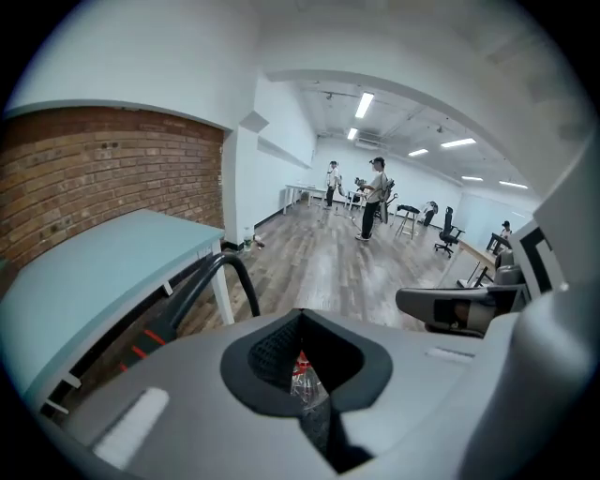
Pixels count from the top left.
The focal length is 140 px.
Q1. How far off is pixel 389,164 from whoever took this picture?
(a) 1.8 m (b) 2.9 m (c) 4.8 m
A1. c

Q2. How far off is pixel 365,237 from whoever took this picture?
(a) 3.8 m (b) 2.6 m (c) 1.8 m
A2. b

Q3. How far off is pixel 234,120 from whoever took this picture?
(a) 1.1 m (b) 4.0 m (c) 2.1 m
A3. a

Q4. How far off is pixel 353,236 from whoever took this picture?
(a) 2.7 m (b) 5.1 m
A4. a

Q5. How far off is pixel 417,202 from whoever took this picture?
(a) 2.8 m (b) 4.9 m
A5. b

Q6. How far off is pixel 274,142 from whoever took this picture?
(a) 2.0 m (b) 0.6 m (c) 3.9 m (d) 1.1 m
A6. a

